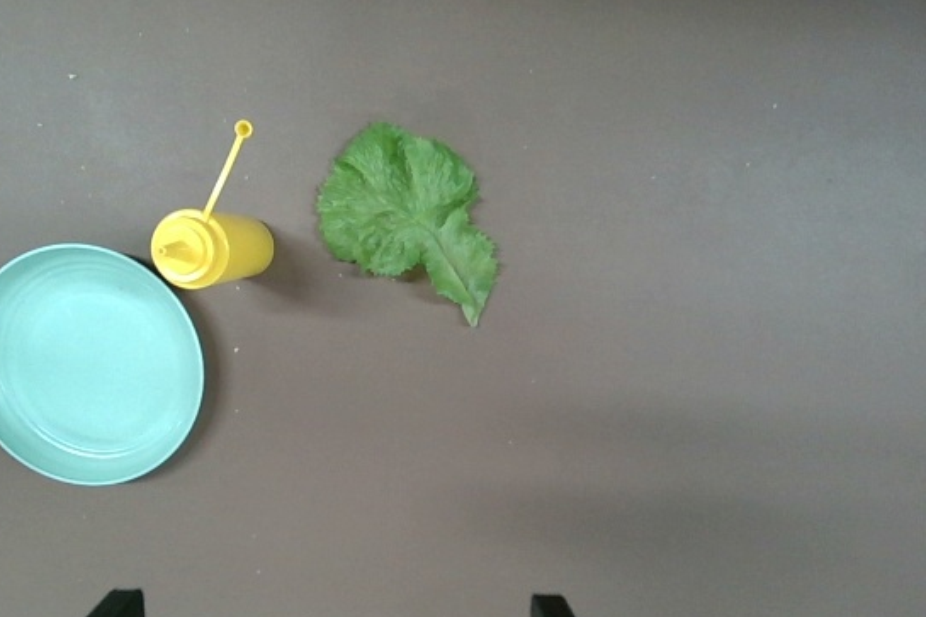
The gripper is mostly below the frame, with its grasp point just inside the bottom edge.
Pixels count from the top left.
Question: Need to know: does aligning with the lettuce leaf at [408, 215] require a leftward move of the jaws?
Answer: Nope

Question: tool tip to the yellow squeeze bottle at [214, 249], in tool frame
(in centimetres) A rough figure will do.
Answer: Left: 9 centimeters, up: 10 centimeters, forward: 24 centimeters

Question: How far does the hand have to reach forward to get level with the lettuce leaf at [408, 215] in centimetres? A rough figure will do.
Answer: Around 37 centimeters

Question: Compute the up-down displacement of the lettuce leaf at [408, 215] from the gripper's pointing axis in the gripper's frame. (in centimetres) A rough figure will do.
Answer: Up: 14 centimeters

